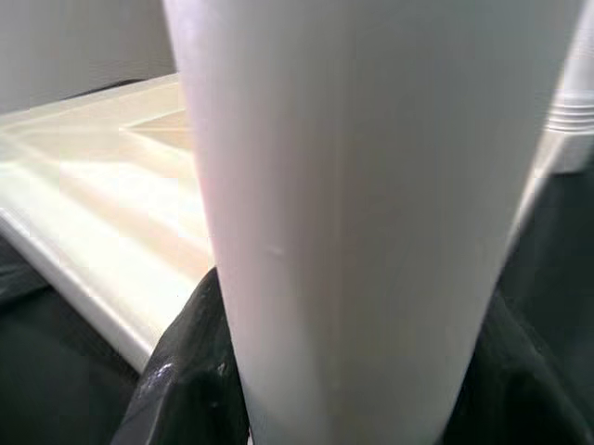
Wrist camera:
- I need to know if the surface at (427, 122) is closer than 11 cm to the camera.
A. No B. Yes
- B. Yes
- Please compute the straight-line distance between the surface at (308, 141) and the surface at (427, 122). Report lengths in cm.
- 1.6 cm
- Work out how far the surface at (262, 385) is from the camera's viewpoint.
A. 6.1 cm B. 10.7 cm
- A. 6.1 cm
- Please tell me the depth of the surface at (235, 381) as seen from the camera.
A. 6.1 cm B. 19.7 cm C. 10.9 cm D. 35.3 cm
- A. 6.1 cm
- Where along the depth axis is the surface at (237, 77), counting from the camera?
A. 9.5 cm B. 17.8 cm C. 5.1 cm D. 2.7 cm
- C. 5.1 cm
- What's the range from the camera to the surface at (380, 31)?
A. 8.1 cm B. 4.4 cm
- B. 4.4 cm
